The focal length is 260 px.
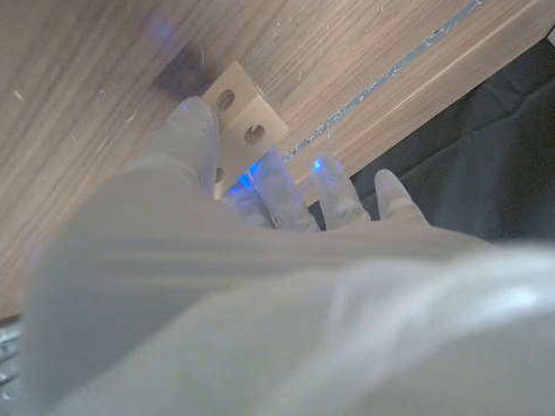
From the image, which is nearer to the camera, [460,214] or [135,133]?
[135,133]

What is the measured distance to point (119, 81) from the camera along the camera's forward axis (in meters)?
0.166

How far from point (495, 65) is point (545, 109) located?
0.130 meters

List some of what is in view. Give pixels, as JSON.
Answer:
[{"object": "block", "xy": [242, 113]}]

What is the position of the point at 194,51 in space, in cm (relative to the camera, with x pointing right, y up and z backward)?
(-5.0, 9.0, -16.9)

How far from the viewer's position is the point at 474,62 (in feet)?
1.223

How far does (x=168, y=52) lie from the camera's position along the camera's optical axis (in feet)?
0.534

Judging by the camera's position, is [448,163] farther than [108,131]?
Yes

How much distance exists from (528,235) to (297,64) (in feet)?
1.736

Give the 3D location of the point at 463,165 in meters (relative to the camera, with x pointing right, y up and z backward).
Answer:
(0.374, 0.078, -0.484)

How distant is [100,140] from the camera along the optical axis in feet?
0.637

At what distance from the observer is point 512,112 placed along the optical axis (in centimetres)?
45.6

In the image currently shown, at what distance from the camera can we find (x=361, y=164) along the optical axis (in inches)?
20.81

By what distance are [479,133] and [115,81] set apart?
588mm

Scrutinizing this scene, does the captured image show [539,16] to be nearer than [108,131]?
No

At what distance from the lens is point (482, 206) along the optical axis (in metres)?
0.468

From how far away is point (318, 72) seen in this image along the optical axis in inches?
9.26

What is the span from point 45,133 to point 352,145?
36.2 centimetres
